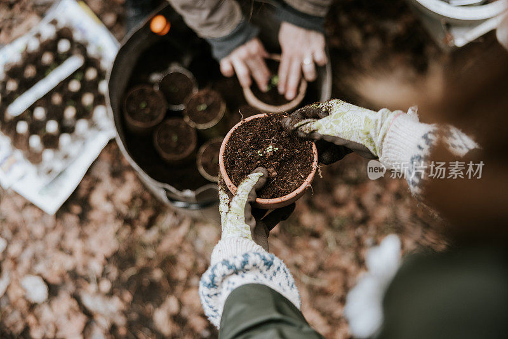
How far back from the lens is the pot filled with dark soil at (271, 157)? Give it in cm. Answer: approximately 63.1 centimeters
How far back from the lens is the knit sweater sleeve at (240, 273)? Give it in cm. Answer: approximately 54.8 centimeters
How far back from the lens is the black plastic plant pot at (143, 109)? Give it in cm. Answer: approximately 91.8 centimeters
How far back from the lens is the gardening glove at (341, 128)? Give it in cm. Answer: approximately 60.7 centimeters
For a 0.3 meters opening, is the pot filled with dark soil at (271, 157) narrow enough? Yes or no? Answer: yes
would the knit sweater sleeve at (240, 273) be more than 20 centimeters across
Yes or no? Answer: no
